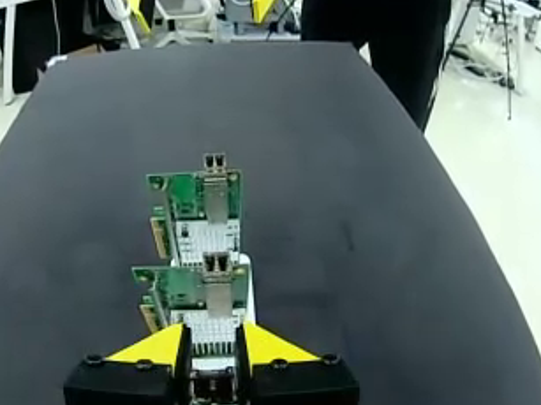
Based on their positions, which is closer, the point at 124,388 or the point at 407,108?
the point at 124,388

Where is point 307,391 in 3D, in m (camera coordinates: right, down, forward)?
(0.009, 0.043, 0.078)

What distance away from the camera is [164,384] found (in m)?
0.08

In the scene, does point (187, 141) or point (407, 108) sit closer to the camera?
point (187, 141)

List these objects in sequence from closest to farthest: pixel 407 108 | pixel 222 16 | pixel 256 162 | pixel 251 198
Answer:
pixel 251 198 → pixel 256 162 → pixel 407 108 → pixel 222 16

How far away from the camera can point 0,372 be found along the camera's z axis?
258 mm

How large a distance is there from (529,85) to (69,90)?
341.8cm

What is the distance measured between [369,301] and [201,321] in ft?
0.64

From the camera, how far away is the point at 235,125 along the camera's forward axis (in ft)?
1.74

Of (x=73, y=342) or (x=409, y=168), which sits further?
(x=409, y=168)

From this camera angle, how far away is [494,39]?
3.09 metres

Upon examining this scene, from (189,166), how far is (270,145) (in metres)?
0.11

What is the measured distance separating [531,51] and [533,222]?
118.07 inches

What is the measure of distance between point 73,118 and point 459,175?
171.9 cm

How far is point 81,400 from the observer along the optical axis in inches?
2.73

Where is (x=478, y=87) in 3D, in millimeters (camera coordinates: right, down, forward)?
(1582, -839, 2389)

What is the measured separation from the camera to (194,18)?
2307 mm

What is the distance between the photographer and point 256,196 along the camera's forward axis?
0.44 m

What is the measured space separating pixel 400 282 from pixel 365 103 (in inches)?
13.16

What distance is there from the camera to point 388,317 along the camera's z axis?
331mm

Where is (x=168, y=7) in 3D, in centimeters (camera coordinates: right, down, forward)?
(-64.3, -128.5, 214.6)

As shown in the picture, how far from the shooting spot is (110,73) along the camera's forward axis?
638 millimetres

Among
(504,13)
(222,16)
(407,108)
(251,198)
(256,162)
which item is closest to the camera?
(251,198)
